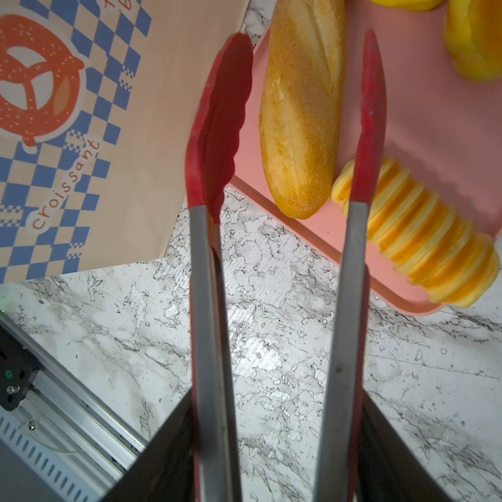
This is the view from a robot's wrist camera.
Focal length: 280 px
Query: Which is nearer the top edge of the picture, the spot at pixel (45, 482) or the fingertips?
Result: the fingertips
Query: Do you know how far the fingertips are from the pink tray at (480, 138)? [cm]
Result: 27.1
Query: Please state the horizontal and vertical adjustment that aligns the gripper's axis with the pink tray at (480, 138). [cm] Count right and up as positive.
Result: [18.1, 5.2]
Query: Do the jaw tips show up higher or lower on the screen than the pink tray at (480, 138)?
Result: lower
